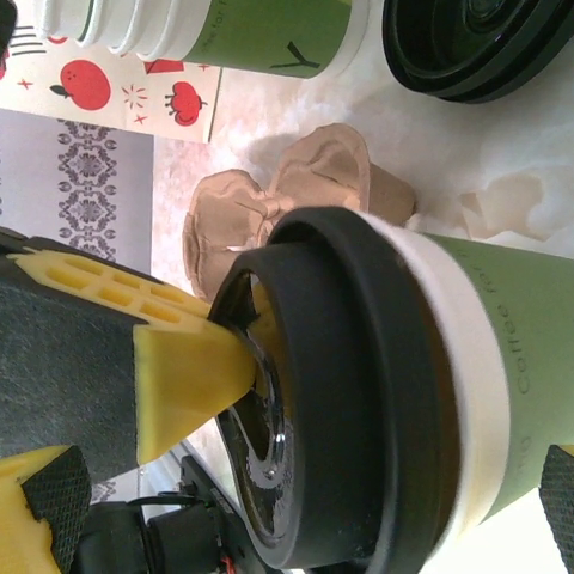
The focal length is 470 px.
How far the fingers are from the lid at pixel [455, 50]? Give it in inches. About 7.0 in straight-line.
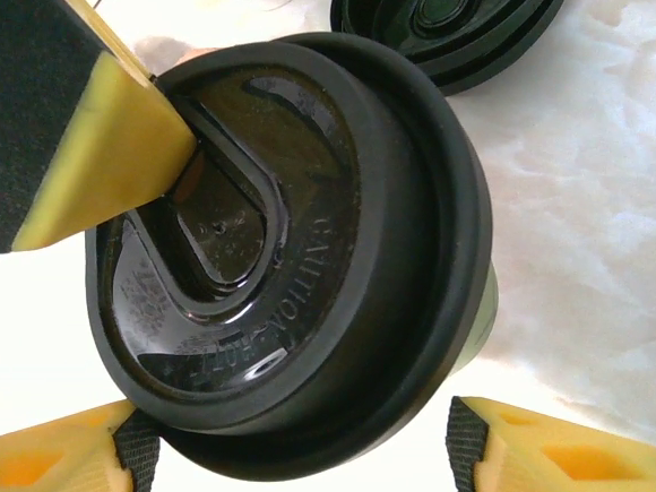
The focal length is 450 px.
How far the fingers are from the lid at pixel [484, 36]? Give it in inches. About 5.3 in straight-line.
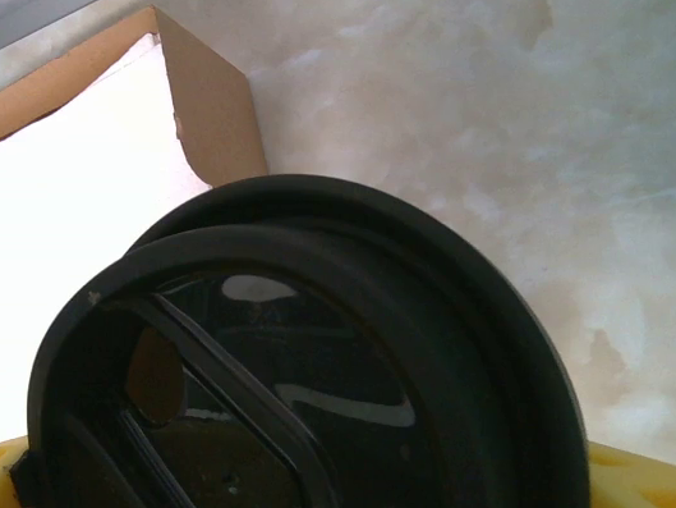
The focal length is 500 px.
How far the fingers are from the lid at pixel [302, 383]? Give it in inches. About 1.4 in straight-line.
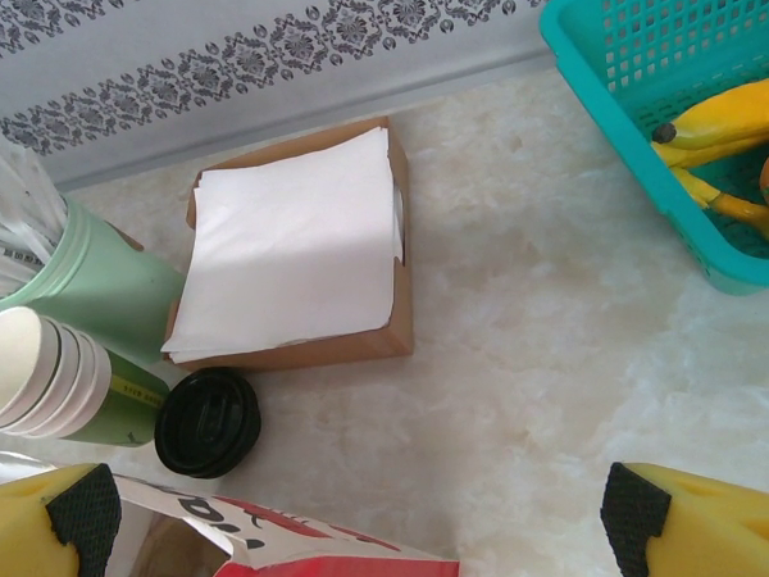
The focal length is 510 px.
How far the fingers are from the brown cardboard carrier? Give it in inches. About 11.2 in straight-line.
